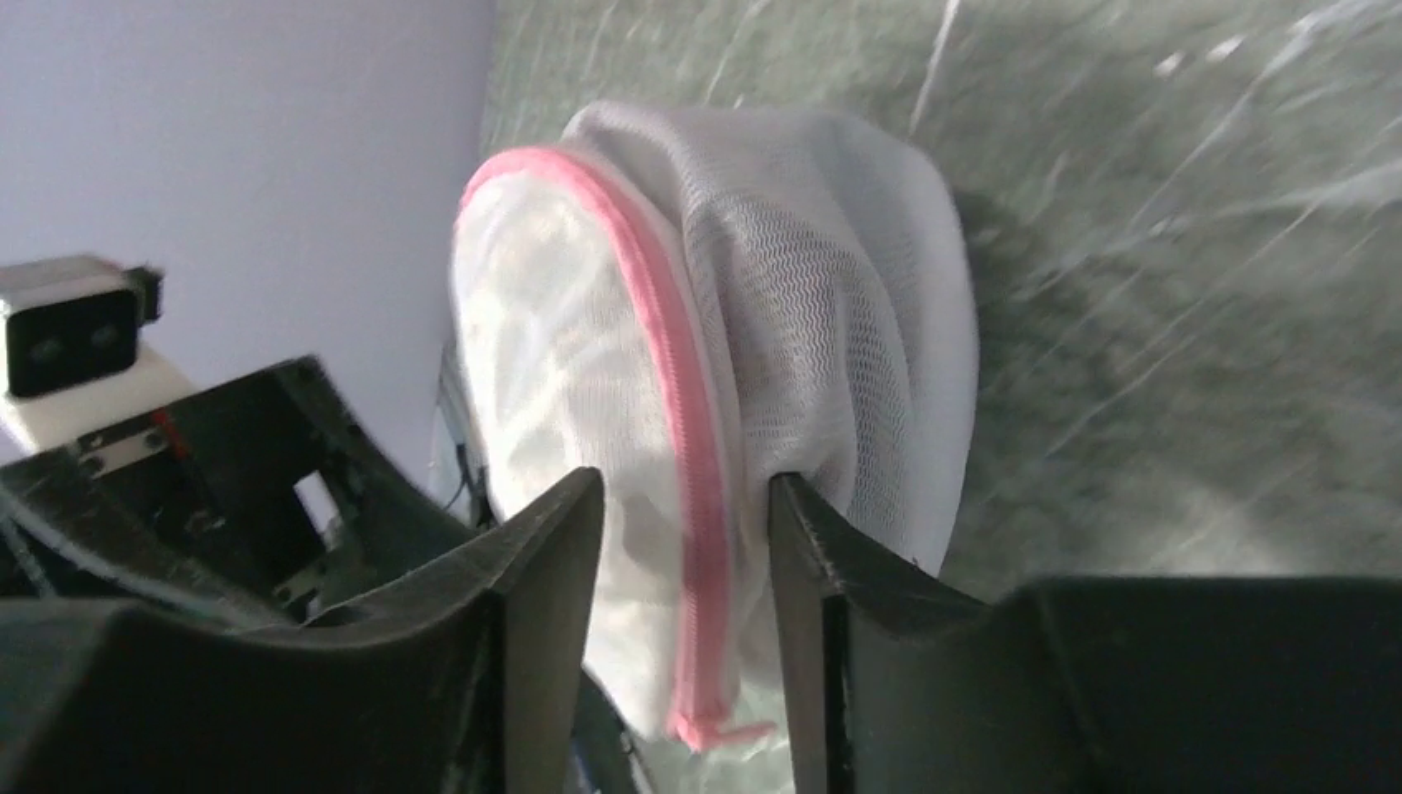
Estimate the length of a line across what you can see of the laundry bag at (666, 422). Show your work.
Actual size ~ 12.8 cm
Endpoints: (484, 459), (976, 360)
Size in pixels = sqrt((976 - 484)**2 + (459 - 360)**2) = 502 px
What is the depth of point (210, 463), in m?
0.278
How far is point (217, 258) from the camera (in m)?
0.602
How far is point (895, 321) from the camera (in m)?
0.146
